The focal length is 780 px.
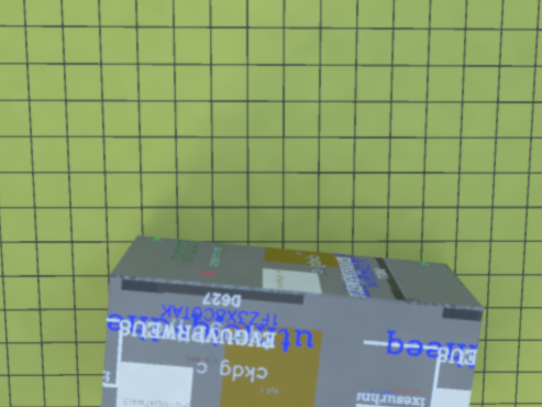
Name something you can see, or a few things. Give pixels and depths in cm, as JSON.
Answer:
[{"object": "box", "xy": [284, 351], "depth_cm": 24.4}]

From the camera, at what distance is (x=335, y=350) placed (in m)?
0.24

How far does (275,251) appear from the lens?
0.29 m

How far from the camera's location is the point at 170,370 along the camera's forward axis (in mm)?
245

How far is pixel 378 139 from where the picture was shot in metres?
0.28

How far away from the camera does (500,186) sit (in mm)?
288

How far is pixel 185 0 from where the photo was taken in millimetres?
275

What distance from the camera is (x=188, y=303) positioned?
240 millimetres

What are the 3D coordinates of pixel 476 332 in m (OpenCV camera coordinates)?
(0.064, 0.040, 0.243)

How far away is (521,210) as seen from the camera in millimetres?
290
